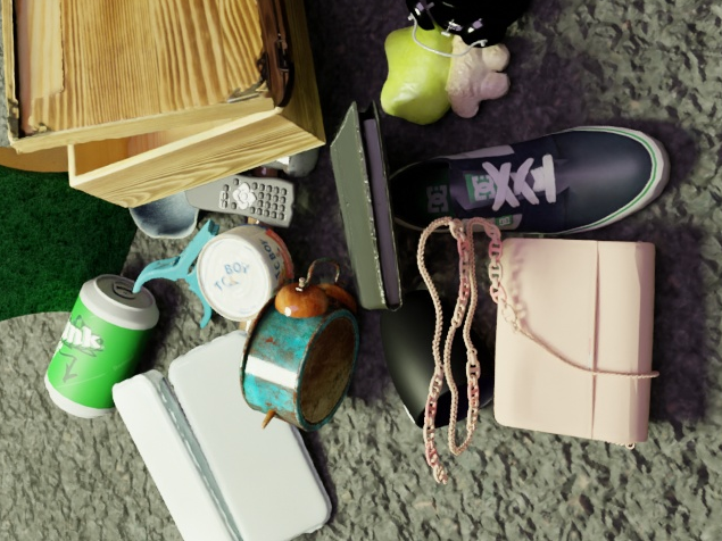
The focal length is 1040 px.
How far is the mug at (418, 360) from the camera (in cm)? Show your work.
Edges: (402, 302), (466, 415)
Physical size ≈ 11.3 cm
Apparent size = √((466 − 402)² + (415 − 302)²) = 130 px
Distance = focal length × physical size / apparent size = 1040 × 11.3 / 130 = 90.4 cm
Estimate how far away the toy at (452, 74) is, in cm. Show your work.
Edges: (383, 83), (510, 83)
Physical size ≈ 11.0 cm
Apparent size = 510 − 383 = 127 px
Distance = focal length × physical size / apparent size = 1040 × 11.0 / 127 = 90.1 cm
